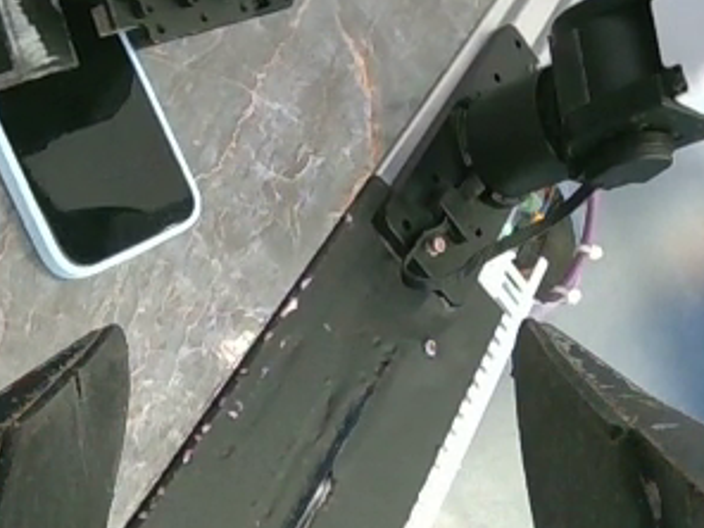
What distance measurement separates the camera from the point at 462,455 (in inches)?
19.00

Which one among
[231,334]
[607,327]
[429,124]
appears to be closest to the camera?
[231,334]

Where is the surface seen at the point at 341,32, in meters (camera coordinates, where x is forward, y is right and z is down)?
(0.496, -0.006, -0.124)

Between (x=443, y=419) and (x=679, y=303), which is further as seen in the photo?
(x=679, y=303)

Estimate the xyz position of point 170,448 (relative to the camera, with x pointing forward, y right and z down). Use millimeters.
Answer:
(372, -73, 73)

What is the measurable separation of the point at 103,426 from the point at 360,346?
32.2 centimetres

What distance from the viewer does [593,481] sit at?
10.5cm

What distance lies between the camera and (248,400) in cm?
40.2

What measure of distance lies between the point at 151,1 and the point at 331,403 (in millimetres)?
213

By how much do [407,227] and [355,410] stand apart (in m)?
0.102

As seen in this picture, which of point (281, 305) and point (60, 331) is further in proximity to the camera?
point (281, 305)

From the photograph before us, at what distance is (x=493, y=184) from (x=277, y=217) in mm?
139

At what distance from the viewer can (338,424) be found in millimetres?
432

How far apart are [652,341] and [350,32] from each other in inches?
11.73

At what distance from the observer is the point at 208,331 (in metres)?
0.397

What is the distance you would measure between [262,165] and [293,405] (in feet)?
0.368

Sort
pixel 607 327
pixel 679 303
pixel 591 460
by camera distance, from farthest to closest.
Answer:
1. pixel 679 303
2. pixel 607 327
3. pixel 591 460

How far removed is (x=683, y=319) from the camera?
0.665 meters

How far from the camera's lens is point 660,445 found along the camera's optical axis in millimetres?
95

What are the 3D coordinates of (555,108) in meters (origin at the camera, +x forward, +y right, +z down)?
(0.473, 0.103, -0.079)

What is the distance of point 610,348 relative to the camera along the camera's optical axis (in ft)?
1.955

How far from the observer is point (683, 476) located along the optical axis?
8.6 cm

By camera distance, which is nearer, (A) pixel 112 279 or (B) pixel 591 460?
(B) pixel 591 460
